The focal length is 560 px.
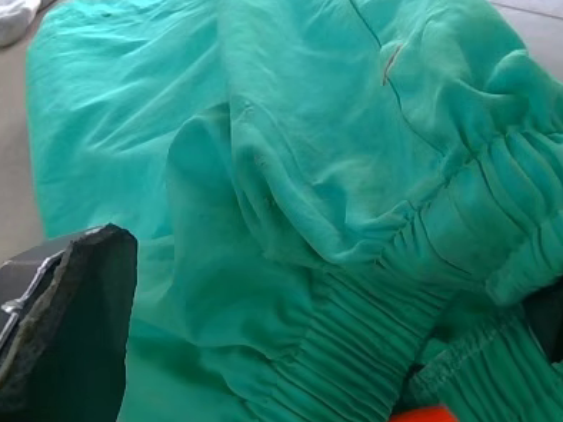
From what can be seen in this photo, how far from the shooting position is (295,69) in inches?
6.10

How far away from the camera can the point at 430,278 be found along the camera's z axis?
0.320ft

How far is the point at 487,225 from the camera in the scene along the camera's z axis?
0.275ft

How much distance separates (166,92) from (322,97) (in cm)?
12.8

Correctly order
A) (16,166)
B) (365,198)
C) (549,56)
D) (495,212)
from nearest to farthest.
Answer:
1. (495,212)
2. (365,198)
3. (549,56)
4. (16,166)

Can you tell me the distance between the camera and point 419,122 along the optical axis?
0.329 ft

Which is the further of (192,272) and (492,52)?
(192,272)

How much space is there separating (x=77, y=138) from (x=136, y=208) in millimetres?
64

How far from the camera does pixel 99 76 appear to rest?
282 mm

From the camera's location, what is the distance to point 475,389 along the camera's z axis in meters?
0.115

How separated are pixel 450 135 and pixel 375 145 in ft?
0.084

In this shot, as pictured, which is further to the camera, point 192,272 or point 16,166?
point 16,166

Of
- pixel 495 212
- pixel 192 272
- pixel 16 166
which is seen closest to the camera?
pixel 495 212

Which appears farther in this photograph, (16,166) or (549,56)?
(16,166)

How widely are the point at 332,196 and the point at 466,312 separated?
0.036 m

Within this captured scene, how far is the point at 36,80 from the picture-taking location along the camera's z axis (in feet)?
0.954

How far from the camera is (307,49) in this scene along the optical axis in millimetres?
162

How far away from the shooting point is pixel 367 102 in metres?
0.127

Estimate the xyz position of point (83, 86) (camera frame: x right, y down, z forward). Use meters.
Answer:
(-0.100, -0.062, 0.276)

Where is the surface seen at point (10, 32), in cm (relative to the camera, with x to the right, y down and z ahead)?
(-22.0, -14.4, 43.9)

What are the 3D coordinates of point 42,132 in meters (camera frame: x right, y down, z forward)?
(-0.113, -0.037, 0.260)

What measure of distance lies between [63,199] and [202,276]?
12.9cm

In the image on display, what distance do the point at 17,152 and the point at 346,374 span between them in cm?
28.4
